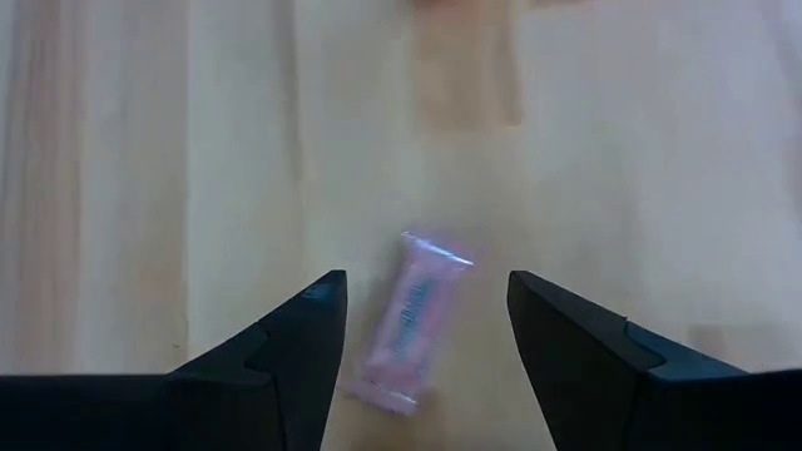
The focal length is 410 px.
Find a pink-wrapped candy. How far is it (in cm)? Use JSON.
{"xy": [391, 382], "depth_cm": 13.6}
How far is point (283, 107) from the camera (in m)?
0.156
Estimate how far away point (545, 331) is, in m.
0.088
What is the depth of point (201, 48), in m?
0.163
